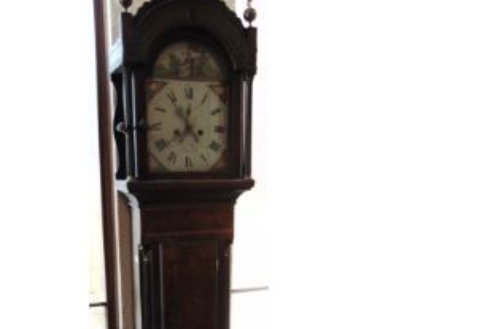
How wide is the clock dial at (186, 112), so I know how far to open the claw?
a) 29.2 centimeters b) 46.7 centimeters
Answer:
a) 29.2 centimeters
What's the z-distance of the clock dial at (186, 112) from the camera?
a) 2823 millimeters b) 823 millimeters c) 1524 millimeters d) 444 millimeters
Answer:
a) 2823 millimeters
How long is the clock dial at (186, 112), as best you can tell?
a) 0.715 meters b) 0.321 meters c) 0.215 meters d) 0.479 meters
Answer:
d) 0.479 meters
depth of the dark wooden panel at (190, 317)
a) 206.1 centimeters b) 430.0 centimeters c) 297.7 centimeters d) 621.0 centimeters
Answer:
c) 297.7 centimeters
